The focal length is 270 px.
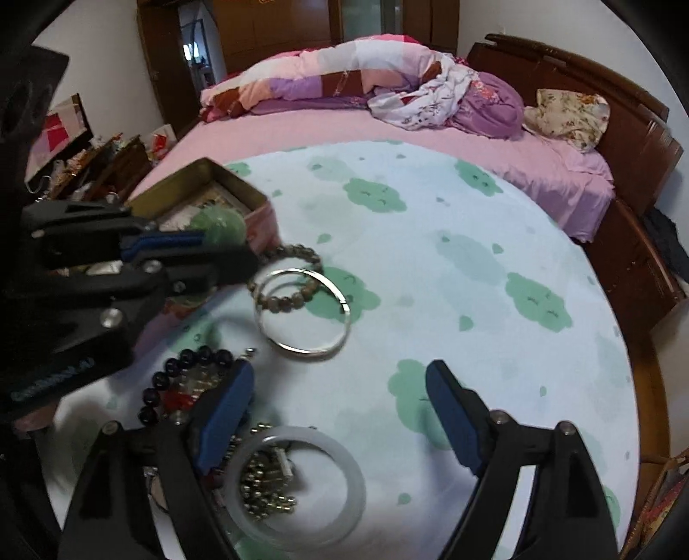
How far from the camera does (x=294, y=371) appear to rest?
0.511 feet

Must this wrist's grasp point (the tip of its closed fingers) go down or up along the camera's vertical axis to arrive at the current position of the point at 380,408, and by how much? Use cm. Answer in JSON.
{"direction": "down", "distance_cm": 2.8}

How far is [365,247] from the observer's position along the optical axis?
0.684 feet

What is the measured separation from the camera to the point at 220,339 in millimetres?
171

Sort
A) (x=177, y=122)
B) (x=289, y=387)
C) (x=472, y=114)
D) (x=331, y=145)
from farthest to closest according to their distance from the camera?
(x=177, y=122), (x=472, y=114), (x=331, y=145), (x=289, y=387)

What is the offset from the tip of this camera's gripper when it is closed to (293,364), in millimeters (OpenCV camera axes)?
(-27, 7, 29)

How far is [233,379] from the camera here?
0.093 meters

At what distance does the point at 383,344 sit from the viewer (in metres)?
0.162

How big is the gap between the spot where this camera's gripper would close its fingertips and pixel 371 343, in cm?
4.0

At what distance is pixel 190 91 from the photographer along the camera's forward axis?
2.438m

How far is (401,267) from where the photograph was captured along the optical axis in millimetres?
194

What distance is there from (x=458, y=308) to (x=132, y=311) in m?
0.182

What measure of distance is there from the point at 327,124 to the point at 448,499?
922mm

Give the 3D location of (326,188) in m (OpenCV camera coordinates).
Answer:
(-0.010, -0.109, 0.256)

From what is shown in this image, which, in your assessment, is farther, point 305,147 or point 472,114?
point 472,114

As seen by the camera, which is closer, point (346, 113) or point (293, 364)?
point (293, 364)

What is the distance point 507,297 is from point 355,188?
17.6 centimetres

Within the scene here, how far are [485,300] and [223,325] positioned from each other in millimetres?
192

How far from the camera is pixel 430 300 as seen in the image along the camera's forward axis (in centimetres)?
17.6

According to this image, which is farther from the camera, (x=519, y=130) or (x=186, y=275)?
(x=519, y=130)

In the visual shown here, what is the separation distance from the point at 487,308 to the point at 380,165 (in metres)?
0.198

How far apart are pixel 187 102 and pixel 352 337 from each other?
4058mm

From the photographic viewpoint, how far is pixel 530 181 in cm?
59.7

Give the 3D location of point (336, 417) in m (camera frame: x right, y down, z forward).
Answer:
(0.000, 0.070, 0.138)

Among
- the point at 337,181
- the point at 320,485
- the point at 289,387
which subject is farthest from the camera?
the point at 337,181

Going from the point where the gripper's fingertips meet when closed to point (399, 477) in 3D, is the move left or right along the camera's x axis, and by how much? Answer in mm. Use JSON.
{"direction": "right", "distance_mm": 33}

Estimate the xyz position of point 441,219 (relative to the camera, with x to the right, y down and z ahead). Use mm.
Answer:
(96, -68, 220)
